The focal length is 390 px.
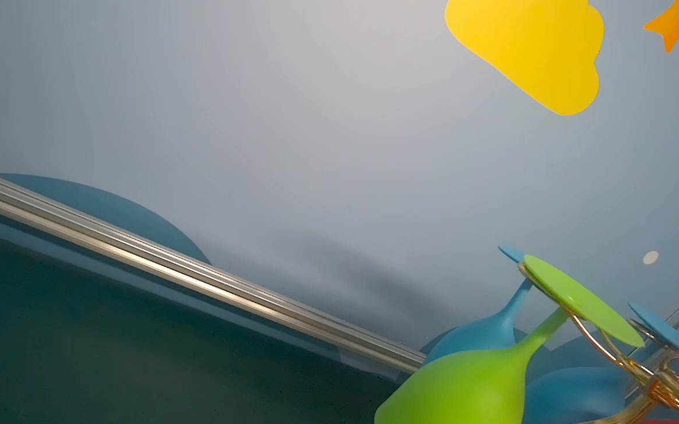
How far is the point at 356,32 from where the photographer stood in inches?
18.69

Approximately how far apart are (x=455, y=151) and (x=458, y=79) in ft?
0.293

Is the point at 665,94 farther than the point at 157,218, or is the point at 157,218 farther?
the point at 665,94

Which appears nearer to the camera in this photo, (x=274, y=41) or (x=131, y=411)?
(x=131, y=411)

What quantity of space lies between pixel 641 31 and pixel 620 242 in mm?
294

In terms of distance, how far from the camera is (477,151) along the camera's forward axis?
0.574m

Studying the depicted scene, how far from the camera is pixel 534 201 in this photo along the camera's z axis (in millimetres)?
626

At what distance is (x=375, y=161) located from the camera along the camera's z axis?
54.8cm

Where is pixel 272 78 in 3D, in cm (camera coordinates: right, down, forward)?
(-8.5, -14.9, 47.3)

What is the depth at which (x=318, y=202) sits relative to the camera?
555 millimetres

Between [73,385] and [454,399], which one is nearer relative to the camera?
[454,399]

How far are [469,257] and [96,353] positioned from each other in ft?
1.776

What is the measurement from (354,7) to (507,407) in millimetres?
400

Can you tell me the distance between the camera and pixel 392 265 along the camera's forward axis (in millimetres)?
628

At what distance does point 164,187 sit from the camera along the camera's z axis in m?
0.494

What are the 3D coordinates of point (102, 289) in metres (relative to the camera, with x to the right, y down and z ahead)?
(-0.316, 0.097, 0.469)

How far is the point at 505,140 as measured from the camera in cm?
57.6

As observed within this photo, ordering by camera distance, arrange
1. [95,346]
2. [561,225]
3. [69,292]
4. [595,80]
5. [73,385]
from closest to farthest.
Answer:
[73,385]
[95,346]
[69,292]
[595,80]
[561,225]

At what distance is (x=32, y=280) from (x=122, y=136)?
0.198 metres

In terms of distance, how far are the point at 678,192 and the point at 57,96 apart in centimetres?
86.4

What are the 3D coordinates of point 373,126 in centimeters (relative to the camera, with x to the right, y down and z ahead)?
(3.9, -10.2, 52.7)

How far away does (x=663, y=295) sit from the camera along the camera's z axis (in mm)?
755

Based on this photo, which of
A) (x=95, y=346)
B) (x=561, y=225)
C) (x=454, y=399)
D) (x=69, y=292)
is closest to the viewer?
(x=454, y=399)
